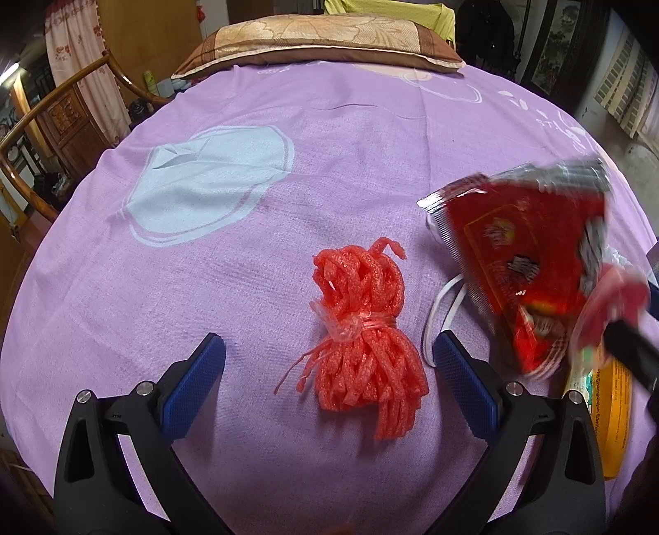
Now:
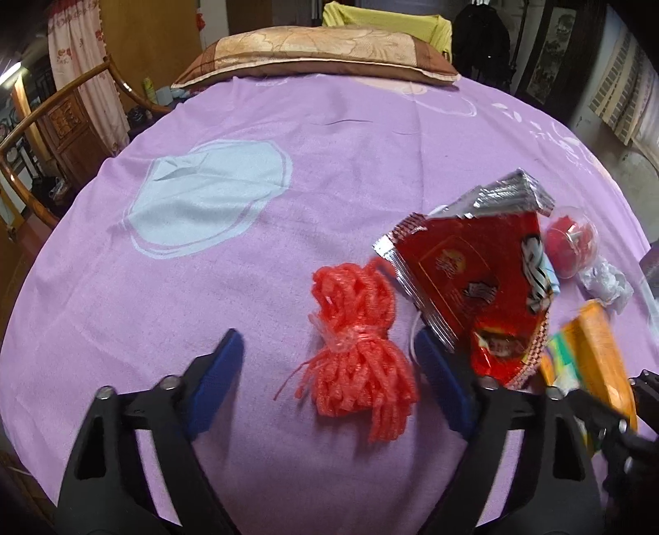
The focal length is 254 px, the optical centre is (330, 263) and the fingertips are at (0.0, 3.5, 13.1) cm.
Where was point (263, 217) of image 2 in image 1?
[264, 201]
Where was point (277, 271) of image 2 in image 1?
[278, 257]
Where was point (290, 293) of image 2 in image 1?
[292, 279]
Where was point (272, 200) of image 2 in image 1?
[274, 184]
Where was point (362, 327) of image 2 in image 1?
[368, 314]
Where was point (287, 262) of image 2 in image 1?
[289, 247]
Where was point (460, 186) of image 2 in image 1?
[467, 170]
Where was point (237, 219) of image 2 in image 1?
[237, 204]
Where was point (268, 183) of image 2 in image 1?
[270, 167]
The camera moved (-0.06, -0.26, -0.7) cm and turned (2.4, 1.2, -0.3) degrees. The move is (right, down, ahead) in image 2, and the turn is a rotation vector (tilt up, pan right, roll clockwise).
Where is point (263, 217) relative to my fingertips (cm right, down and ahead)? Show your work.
Same point in image 1: (264, 201)
Lens distortion: small
With the camera's turn undone = (264, 201) rotated by (-2.4, -1.2, 0.3) degrees = (259, 211)
Parallax in y = 211 - 217 = -6 px, too small to triangulate
Depth by eye ~ 16.7 cm
Right of the camera ~ -4.6 cm
Down from the camera ~ -3.2 cm
From the fingertips = (right, down, depth) - fingertips = (-4.6, -3.2, 16.7) - (0.0, 3.5, 13.1) = (-4.6, -6.7, 3.6) cm
Is that point where the fingertips would close? no
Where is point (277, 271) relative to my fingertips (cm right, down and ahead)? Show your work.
Same point in image 1: (278, 257)
Lens distortion: small
With the camera's turn undone = (278, 257) rotated by (-2.4, -1.2, 0.3) degrees = (272, 267)
Parallax in x = 272 - 277 = -5 px, too small to triangulate
Depth by eye ~ 14.4 cm
Right of the camera = (x - centre x) * depth / focal length = (277 - 330) * 14.4 / 254 = -3.0 cm
Down from the camera = (y - centre y) * depth / focal length = (271 - 263) * 14.4 / 254 = 0.5 cm
From the fingertips = (right, down, depth) - fingertips = (-3.0, 0.5, 14.4) - (0.0, 3.5, 13.1) = (-3.0, -3.0, 1.3) cm
Is that point where the fingertips would close? no
